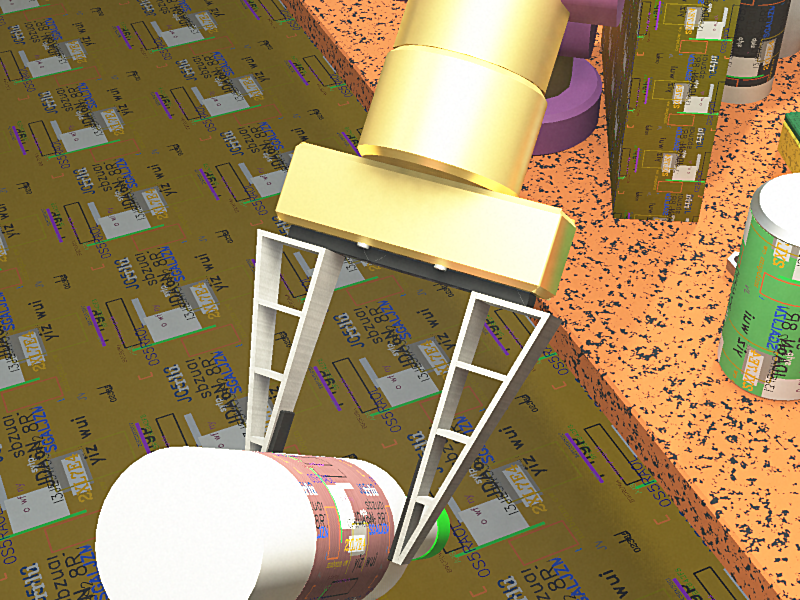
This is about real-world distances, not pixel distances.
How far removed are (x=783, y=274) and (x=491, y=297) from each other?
26.5 cm

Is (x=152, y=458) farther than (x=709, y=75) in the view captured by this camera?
No

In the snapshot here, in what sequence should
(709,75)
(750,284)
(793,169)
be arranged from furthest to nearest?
(793,169) > (709,75) > (750,284)

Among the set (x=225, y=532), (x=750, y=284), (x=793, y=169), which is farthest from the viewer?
(x=793, y=169)

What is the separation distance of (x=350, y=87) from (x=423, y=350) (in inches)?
39.63

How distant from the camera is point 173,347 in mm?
2037

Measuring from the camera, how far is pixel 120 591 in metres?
0.414

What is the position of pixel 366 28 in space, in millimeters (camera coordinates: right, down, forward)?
(-28, -225, 1078)

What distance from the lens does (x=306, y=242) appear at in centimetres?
53.2

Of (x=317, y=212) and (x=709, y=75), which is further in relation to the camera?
(x=709, y=75)

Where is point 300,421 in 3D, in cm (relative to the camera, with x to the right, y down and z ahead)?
(-14.7, 17.9, 191.9)

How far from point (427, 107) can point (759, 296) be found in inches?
11.92

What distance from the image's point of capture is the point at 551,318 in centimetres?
49.1

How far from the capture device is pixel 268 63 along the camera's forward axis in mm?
2655

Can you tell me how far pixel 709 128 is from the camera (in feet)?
2.737

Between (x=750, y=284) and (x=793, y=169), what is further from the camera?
(x=793, y=169)

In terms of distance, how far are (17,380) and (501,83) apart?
1.629 m

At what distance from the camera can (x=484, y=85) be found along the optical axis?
490mm

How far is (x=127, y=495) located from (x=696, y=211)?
55.7 cm

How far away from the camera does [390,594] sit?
169.2cm

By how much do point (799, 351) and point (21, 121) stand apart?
2.046m

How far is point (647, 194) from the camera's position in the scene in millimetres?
873

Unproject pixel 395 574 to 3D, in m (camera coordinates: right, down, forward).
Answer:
(-0.002, 0.109, 0.518)
